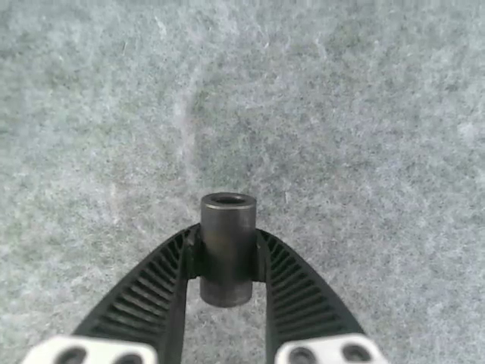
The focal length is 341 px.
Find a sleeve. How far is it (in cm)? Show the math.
Location: (228, 228)
Opposite edges: (226, 192), (228, 306)
Size in the image = sqrt((228 - 226)^2 + (306 - 192)^2) = 114 px
Physical size: about 4.2 cm
Distance = focal length * physical size / size in the image = 341 * 4.2 / 114 = 12.6 cm
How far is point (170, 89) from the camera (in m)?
0.154
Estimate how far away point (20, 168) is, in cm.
15.4
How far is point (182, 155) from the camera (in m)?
0.156
